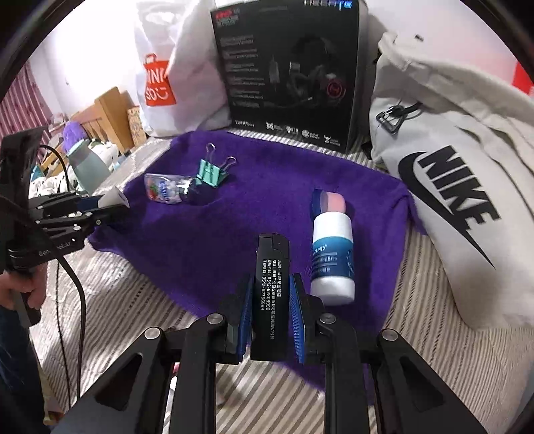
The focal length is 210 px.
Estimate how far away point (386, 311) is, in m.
0.126
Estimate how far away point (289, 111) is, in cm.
27.0
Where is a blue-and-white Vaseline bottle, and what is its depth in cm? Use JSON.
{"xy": [332, 267], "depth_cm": 14.7}
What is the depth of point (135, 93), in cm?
55.2
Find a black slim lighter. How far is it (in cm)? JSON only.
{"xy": [271, 282], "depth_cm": 11.8}
